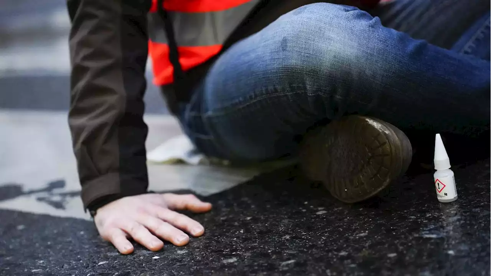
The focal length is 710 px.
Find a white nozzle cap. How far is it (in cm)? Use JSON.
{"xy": [440, 154], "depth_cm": 102.8}
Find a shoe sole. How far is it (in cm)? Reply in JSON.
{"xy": [355, 156], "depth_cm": 106.2}
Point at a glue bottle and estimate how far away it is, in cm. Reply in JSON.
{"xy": [443, 174], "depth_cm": 103.4}
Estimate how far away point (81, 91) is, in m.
1.19
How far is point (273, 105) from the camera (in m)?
1.14
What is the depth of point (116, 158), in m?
1.17
